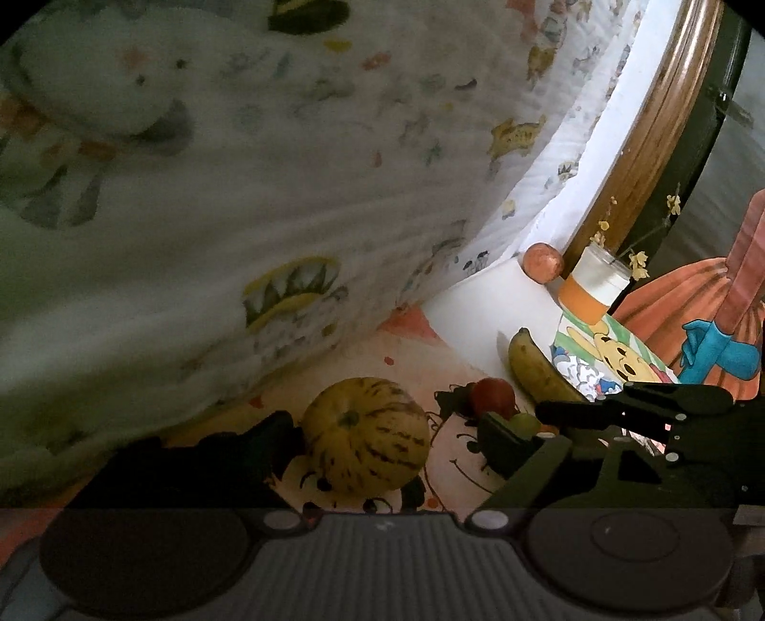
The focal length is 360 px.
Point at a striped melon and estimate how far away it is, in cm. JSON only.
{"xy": [367, 434], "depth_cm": 12.8}
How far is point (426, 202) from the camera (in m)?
0.128
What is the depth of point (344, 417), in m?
0.133
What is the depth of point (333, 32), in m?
0.051
